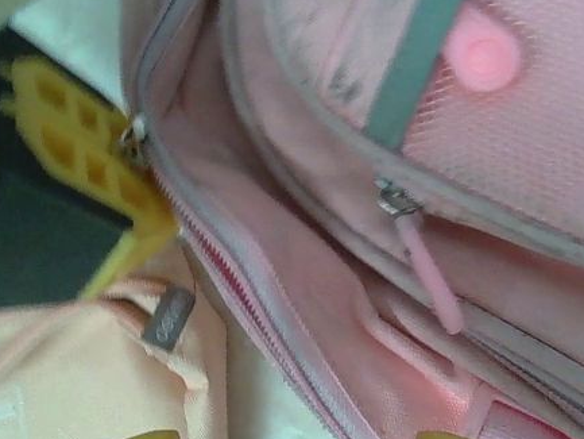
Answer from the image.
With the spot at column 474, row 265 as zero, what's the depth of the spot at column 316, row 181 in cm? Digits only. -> 2.6
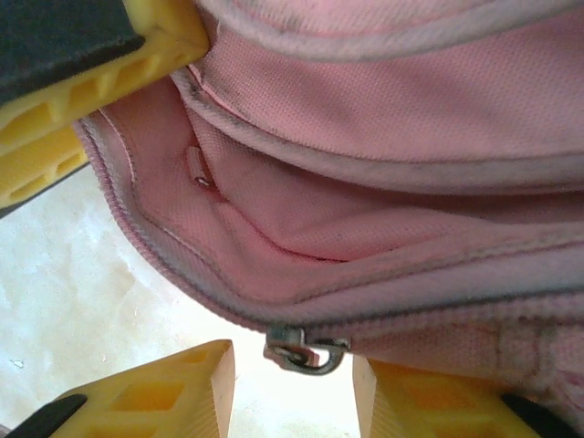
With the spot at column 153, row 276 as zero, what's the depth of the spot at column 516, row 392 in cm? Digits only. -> -7.0
